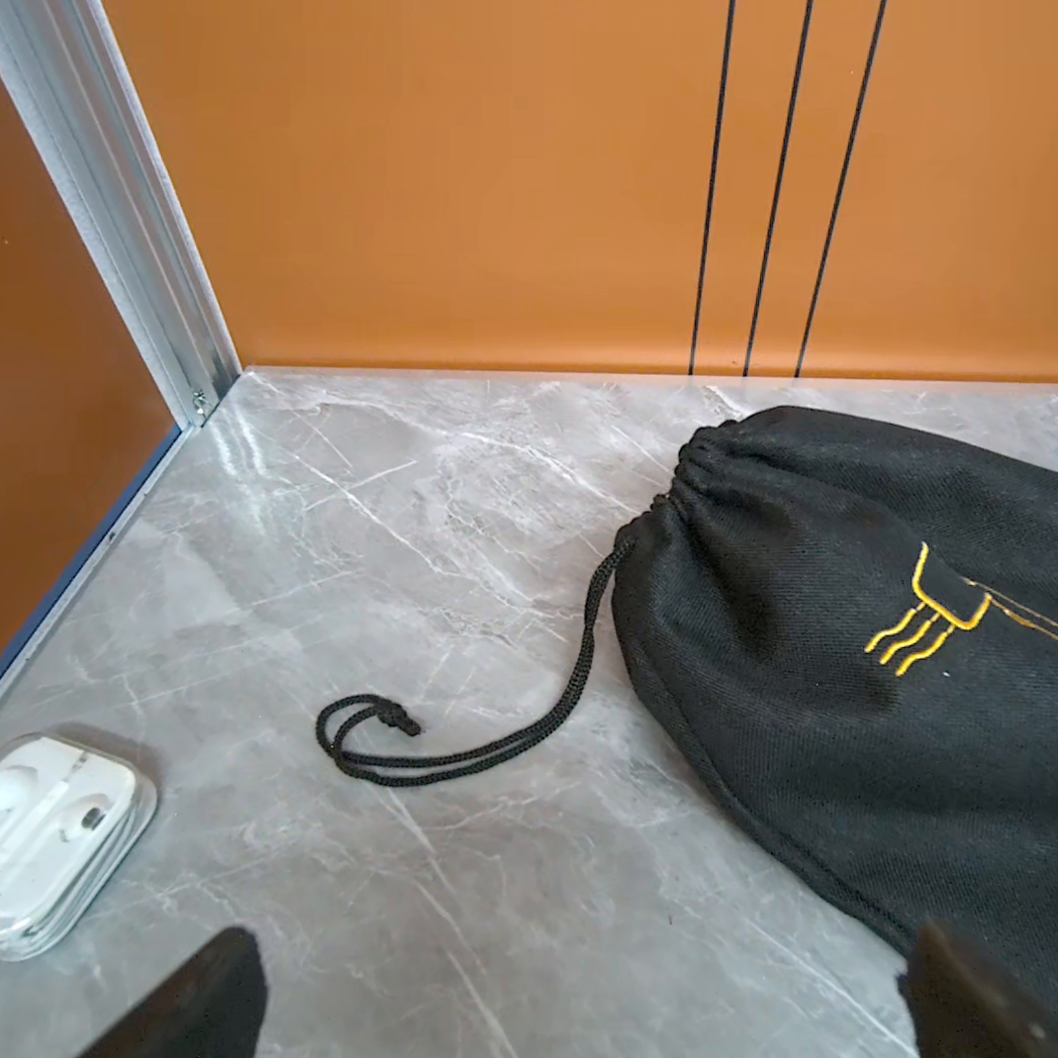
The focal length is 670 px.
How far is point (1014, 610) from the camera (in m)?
0.206
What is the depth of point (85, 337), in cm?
37.6
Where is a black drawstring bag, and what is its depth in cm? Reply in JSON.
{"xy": [967, 678], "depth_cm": 18.4}
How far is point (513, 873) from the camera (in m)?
0.225
